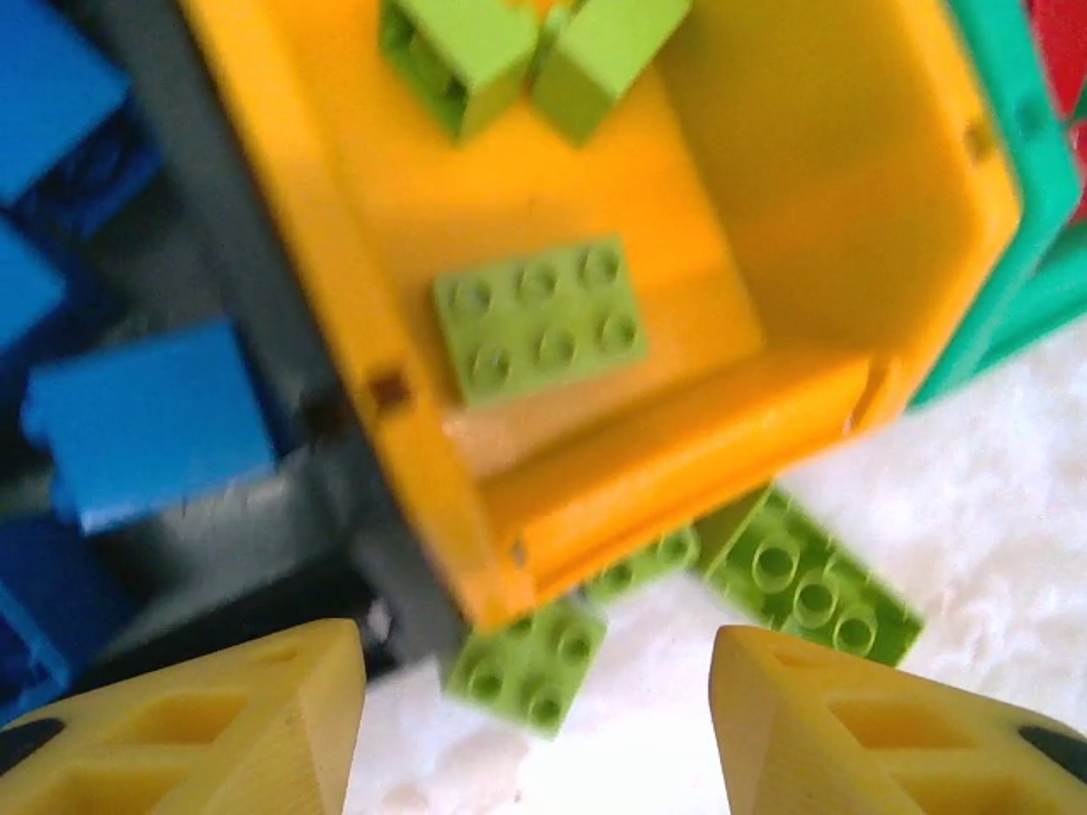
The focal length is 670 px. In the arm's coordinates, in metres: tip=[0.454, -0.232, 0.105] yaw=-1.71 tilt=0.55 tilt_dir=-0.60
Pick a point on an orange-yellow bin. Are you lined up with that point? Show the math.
Orange-yellow bin: at (680, 460)
Spot straight below the gripper: (492, 600)
Gap right in the picture ≈ 0.043 m
Gap up in the picture ≈ 0.025 m
Picture right, in the arm's axes = (cos(yaw), sin(yaw)) = (cos(-1.71), sin(-1.71)) = (-0.139, -0.990)
Picture up, in the arm's axes = (-sin(yaw), cos(yaw)) = (0.990, -0.139)
Move = gap right × picture right + gap up × picture up = 0.043 × (-0.139, -0.990) + 0.025 × (0.990, -0.139) = (0.019, -0.046) m
New position = tip + move = (0.454, -0.232) + (0.019, -0.046) = (0.473, -0.278) m
Length of the move = √(0.019² + (-0.046)²) = 0.050 m
Lined up (within 0.02 m)? 0.050 ≥ 0.02, so no
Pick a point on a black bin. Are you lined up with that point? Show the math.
Black bin: at (257, 306)
Spot straight below the gripper: (492, 600)
Gap right in the picture ≈ -0.039 m
Gap up in the picture ≈ 0.049 m
Picture right, in the arm's axes = (cos(yaw), sin(yaw)) = (cos(-1.71), sin(-1.71)) = (-0.139, -0.990)
Picture up, in the arm's axes = (-sin(yaw), cos(yaw)) = (0.990, -0.139)
Move = gap right × picture right + gap up × picture up = -0.039 × (-0.139, -0.990) + 0.049 × (0.990, -0.139) = (0.054, 0.032) m
New position = tip + move = (0.454, -0.232) + (0.054, 0.032) = (0.508, -0.200) m
Length of the move = √(0.054² + 0.032²) = 0.063 m
Lined up (within 0.02 m)? 0.063 ≥ 0.02, so no
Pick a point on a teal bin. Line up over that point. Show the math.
Teal bin: at (1019, 153)
Spot straight below the gripper: (492, 600)
Gap right in the picture ≈ 0.090 m
Gap up in the picture ≈ 0.082 m
Picture right, in the arm's axes = (cos(yaw), sin(yaw)) = (cos(-1.71), sin(-1.71)) = (-0.139, -0.990)
Picture up, in the arm's axes = (-sin(yaw), cos(yaw)) = (0.990, -0.139)
Move = gap right × picture right + gap up × picture up = 0.090 × (-0.139, -0.990) + 0.082 × (0.990, -0.139) = (0.069, -0.100) m
New position = tip + move = (0.454, -0.232) + (0.069, -0.100) = (0.523, -0.332) m
Length of the move = √(0.069² + (-0.100)²) = 0.121 m
Already lined up (within 0.02 m)? 0.121 ≥ 0.02, so no
